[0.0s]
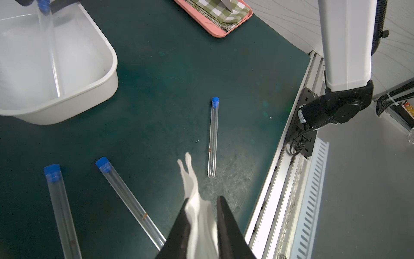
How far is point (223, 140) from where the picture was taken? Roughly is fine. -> Its depth is about 30 centimetres.
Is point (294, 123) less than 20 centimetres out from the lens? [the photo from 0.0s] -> No
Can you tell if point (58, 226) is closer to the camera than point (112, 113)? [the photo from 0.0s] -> Yes
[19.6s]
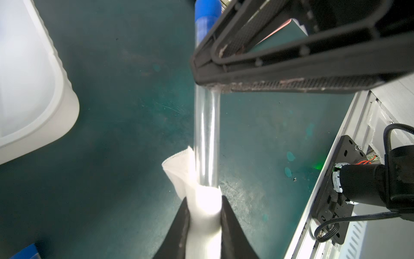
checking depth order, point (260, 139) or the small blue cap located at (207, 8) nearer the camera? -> I'd say the small blue cap located at (207, 8).
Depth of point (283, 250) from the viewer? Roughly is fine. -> Its depth is about 22 centimetres.
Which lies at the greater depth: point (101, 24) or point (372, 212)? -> Point (372, 212), by depth.
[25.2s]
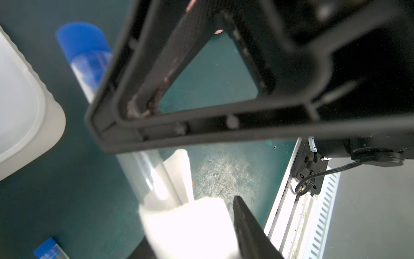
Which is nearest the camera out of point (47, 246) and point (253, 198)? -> Point (47, 246) is the nearer one.
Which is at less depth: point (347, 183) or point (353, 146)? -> Point (353, 146) is closer to the camera.
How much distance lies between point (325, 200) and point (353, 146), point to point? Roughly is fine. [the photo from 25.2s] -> About 13 centimetres.
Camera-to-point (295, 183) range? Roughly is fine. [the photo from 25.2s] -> 29 centimetres.
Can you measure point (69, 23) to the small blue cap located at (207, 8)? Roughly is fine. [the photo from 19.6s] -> That's roughly 25 centimetres.
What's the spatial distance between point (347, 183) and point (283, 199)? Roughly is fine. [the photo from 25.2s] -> Best guess: 18 centimetres.
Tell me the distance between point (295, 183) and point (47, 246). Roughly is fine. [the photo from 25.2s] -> I'd say 38 centimetres.
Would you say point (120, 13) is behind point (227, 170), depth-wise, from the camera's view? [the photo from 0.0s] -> Yes
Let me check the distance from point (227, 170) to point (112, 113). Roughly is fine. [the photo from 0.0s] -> Around 24 centimetres, point to point.
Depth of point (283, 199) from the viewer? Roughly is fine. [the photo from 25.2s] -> Roughly 28 centimetres from the viewpoint.
